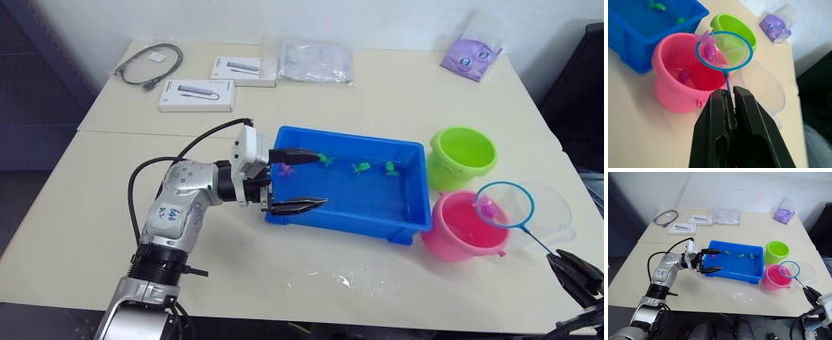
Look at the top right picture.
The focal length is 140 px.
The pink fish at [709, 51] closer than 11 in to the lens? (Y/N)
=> Y
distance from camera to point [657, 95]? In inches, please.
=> The depth is 9.3 in.
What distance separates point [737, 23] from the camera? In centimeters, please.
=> Approximately 32.6 cm.
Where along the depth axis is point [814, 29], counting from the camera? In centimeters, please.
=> Point [814, 29] sits about 73.1 cm away.
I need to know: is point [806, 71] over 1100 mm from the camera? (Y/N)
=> N
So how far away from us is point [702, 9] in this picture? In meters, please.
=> 0.307 m.
